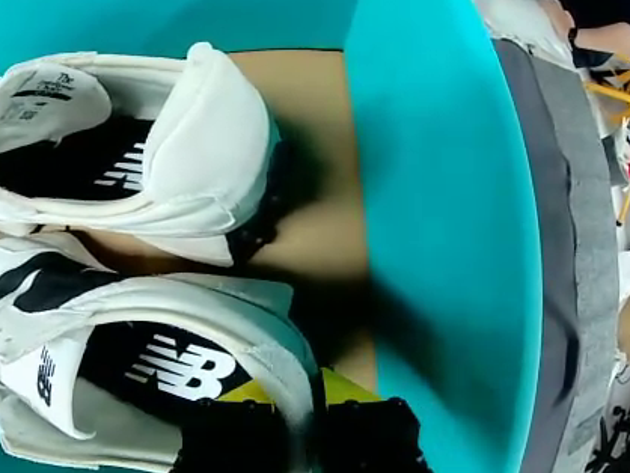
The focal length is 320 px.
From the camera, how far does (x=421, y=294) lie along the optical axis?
0.129 m

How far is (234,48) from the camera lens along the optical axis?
0.624 ft

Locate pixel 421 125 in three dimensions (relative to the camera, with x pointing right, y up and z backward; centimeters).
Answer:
(4.2, 4.4, -11.4)

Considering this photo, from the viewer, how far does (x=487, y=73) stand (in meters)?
0.070

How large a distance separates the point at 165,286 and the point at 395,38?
13.9 centimetres

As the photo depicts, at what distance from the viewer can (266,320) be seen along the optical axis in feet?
0.332

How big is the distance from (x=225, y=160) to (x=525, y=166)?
0.276ft

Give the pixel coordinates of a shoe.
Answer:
(83,333)

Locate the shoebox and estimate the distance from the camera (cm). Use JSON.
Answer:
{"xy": [446, 184], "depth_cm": 10.2}

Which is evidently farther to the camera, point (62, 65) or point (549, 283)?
point (549, 283)

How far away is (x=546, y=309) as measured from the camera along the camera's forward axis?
8.60 inches

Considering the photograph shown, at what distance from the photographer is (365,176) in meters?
0.191

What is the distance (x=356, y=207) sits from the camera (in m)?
0.199

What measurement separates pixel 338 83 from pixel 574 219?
252 mm

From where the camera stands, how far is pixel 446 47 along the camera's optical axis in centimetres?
8.4

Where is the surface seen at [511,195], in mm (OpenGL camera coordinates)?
(51, 11, -70)

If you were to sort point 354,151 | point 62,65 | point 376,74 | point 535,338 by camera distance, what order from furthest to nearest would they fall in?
point 354,151 → point 376,74 → point 62,65 → point 535,338

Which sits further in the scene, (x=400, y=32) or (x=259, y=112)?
(x=400, y=32)

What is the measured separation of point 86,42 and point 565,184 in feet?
1.329
